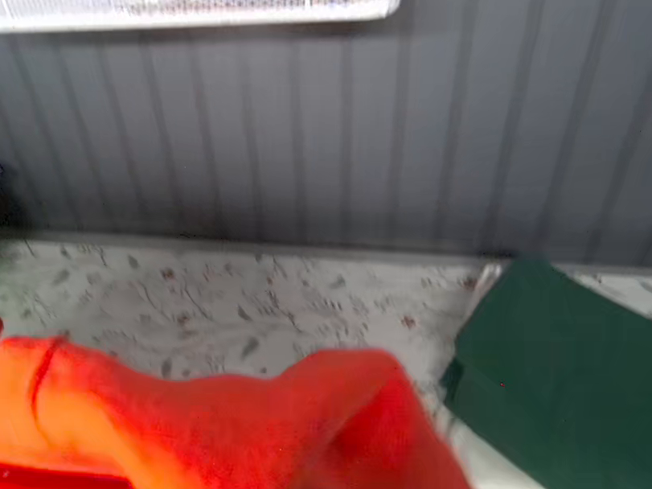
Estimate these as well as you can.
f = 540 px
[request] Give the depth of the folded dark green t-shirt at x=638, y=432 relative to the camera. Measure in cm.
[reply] Close to 50 cm.
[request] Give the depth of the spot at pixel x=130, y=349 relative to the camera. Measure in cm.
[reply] Close to 62 cm.
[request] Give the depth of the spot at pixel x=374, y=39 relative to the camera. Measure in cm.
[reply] Close to 55 cm.
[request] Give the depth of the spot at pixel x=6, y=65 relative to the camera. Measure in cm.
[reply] Close to 59 cm.
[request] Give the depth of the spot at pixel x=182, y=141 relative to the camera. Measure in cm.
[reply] Close to 65 cm.
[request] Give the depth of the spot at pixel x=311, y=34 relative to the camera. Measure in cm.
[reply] Close to 55 cm.
